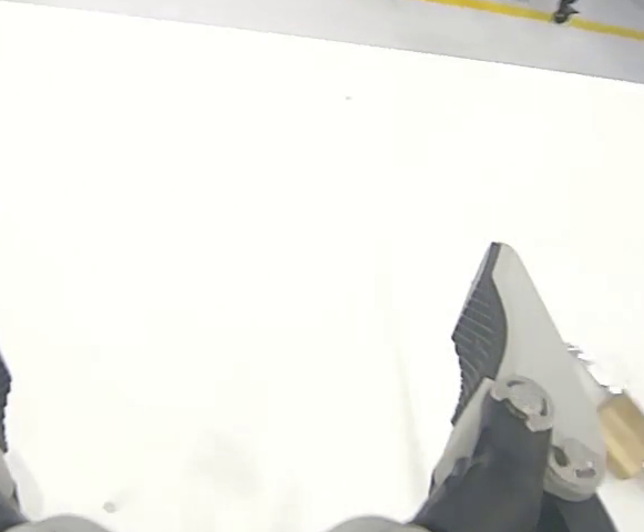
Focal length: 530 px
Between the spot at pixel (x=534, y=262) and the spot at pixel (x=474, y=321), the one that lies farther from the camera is the spot at pixel (x=534, y=262).
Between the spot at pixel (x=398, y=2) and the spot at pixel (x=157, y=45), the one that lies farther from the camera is the spot at pixel (x=398, y=2).
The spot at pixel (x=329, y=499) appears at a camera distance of 0.256 metres.
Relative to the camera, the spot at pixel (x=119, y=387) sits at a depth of 0.242 metres.
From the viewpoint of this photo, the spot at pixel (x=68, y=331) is 0.245 metres away.
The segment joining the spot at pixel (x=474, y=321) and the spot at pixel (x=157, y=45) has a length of 0.348 metres.
